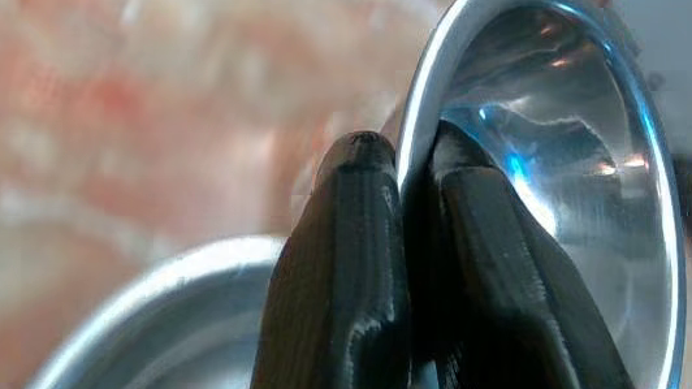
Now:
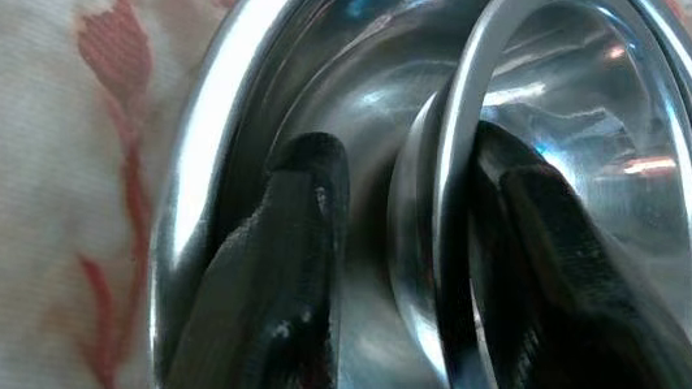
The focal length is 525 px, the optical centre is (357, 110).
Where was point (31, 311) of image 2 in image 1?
out of view
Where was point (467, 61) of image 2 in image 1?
moved
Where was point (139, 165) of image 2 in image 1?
out of view
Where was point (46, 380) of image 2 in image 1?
out of view
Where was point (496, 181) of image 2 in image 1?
on the gripper
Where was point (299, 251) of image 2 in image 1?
on the gripper
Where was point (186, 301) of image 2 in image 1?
on the gripper
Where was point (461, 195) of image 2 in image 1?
on the gripper
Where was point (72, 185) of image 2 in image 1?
out of view
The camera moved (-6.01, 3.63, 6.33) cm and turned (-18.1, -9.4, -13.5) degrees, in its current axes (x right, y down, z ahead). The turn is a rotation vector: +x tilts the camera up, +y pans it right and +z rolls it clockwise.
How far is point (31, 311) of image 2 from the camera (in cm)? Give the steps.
Same point in image 1: out of view, so can't triangulate
Estimated depth ≈ 9.6 cm
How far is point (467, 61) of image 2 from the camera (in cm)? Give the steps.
Same point in image 1: it moved, so can't triangulate
Estimated depth ≈ 8.9 cm
